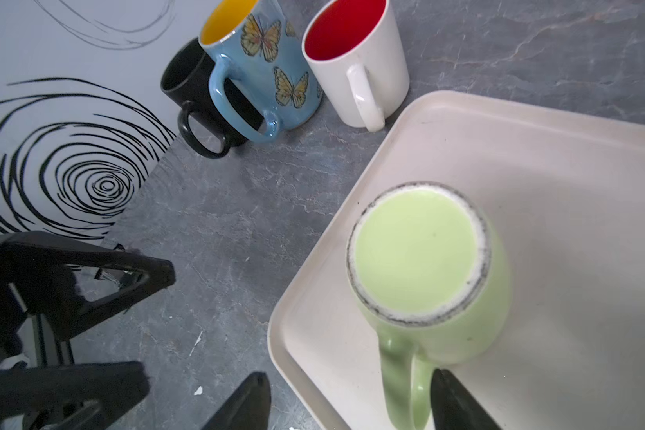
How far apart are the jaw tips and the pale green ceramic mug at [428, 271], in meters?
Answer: 0.048 meters
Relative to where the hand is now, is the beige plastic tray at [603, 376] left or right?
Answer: Right
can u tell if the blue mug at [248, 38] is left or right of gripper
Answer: Left
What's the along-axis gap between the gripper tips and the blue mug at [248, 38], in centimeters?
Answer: 22.6 centimeters
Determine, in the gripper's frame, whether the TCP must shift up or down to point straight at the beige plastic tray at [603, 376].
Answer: Down
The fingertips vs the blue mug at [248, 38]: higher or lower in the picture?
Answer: Lower
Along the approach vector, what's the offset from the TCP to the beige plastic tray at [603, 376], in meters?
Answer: 0.034 meters
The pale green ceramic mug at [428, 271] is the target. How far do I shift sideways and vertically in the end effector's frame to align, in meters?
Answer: Right 0.030 meters; up 0.031 meters
